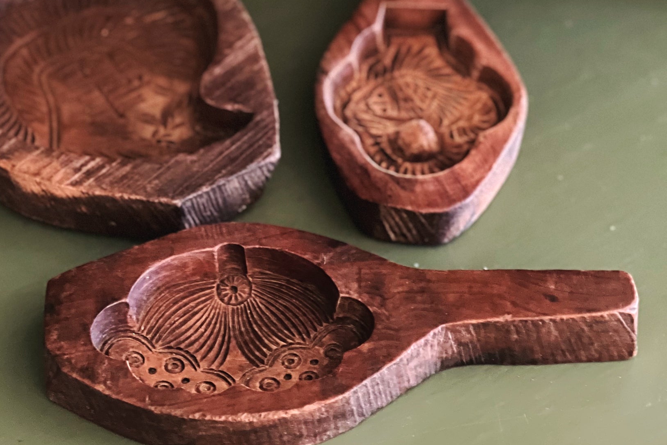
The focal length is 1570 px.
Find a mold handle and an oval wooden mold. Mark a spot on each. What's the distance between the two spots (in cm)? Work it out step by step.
Mold handle: at (542, 316), depth ~ 57.1 cm
Oval wooden mold: at (296, 333), depth ~ 59.5 cm
Difference in the image plane ~ 9.0 cm
Depth difference = 59.5 - 57.1 = 2.4 cm
Total distance = sqrt(difference in the image plane**2 + depth difference**2) = sqrt(9.0**2 + 2.4**2) = 9.3 cm
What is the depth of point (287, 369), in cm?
58.3
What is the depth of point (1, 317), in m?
0.615
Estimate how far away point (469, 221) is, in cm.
62.7
